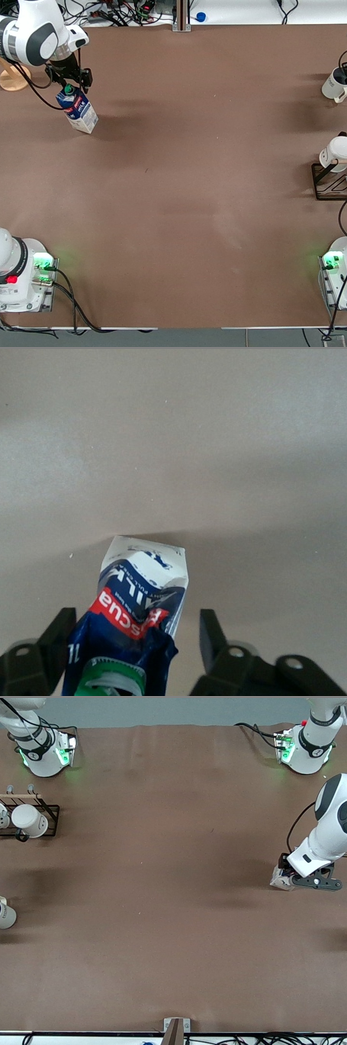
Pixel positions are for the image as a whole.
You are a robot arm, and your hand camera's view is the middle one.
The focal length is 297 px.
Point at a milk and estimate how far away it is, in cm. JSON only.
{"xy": [134, 621], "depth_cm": 15.6}
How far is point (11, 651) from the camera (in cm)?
11.3
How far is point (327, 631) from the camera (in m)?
0.327
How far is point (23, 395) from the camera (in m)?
0.288
